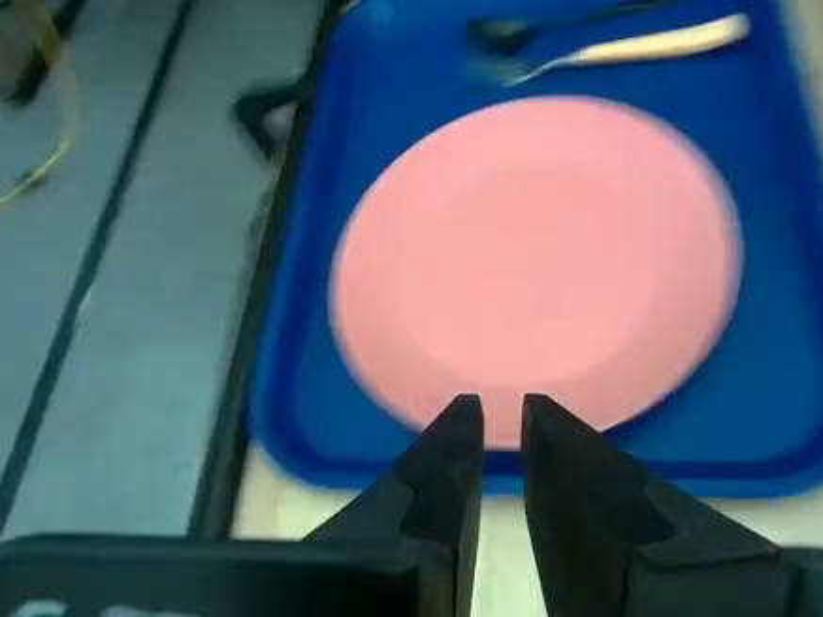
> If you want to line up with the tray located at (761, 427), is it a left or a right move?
right
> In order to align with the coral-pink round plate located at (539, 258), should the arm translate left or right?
right
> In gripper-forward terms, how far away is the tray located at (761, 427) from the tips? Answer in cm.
18.9cm
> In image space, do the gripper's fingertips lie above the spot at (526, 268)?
nope
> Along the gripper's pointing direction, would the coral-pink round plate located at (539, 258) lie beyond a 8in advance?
yep
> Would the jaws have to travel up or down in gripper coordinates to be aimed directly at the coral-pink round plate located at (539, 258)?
down
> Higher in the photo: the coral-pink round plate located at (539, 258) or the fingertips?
the coral-pink round plate located at (539, 258)
